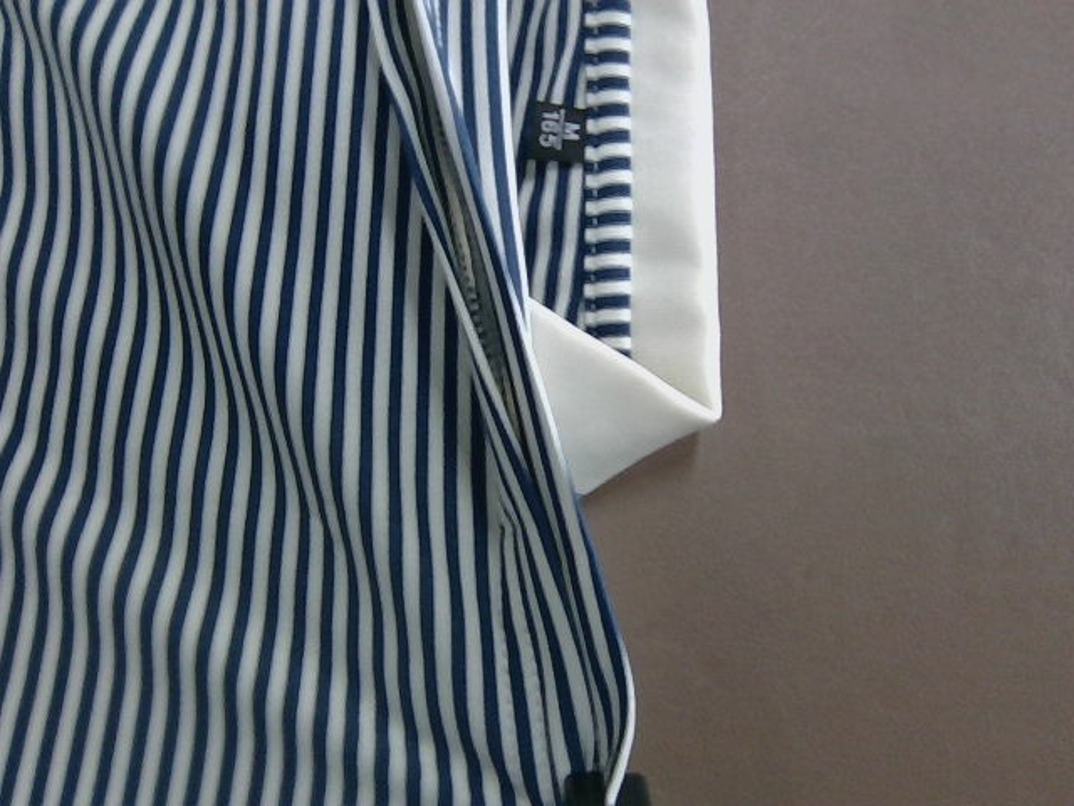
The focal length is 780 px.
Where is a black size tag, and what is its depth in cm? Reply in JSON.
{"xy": [554, 133], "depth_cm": 18.7}
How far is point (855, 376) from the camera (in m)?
0.182
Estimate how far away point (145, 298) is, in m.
0.182
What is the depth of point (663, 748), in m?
0.167
